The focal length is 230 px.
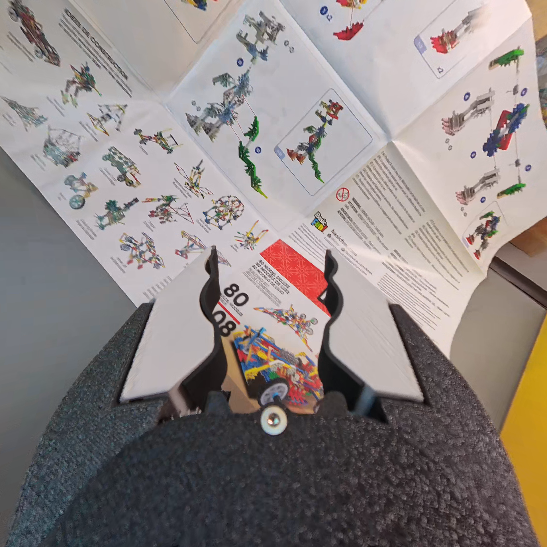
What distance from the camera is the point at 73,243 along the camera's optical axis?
0.660ft

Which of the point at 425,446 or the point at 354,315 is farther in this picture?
the point at 354,315

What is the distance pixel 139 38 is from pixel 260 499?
1.338ft

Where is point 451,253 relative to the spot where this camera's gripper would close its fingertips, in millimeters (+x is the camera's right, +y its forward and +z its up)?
(203, 109, 8)

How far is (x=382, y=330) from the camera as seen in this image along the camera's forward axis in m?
0.080

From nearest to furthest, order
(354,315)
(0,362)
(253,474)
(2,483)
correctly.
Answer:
(253,474)
(354,315)
(2,483)
(0,362)

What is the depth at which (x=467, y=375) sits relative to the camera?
203mm

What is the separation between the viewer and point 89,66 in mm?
276

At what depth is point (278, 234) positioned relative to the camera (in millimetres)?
250

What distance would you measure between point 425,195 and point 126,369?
0.296 m

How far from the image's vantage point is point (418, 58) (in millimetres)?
218

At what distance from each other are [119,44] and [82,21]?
0.145ft

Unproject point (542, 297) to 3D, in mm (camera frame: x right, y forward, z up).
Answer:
(318, 271, -28)

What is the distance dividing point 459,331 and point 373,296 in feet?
0.650

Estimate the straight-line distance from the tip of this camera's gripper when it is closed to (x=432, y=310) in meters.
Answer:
0.189

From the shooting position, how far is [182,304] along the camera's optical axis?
0.295 feet

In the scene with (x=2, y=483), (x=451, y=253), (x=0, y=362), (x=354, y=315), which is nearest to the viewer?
(x=354, y=315)

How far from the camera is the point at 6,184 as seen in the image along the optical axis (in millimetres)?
220

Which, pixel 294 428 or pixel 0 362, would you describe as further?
pixel 0 362

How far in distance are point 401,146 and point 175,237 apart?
0.247 meters

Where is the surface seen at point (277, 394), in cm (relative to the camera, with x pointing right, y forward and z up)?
(0.3, 16.8, -8.9)

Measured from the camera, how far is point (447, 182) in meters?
0.241

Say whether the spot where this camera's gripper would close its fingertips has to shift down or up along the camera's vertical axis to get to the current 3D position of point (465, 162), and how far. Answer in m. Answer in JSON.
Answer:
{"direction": "up", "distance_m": 0.098}

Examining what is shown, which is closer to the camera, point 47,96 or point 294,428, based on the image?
point 294,428

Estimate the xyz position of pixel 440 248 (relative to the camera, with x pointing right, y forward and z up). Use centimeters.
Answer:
(19.0, 26.1, 2.9)

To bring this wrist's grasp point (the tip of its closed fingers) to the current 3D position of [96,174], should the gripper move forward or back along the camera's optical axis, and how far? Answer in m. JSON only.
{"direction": "forward", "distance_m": 0.095}

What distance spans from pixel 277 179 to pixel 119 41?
0.796 feet
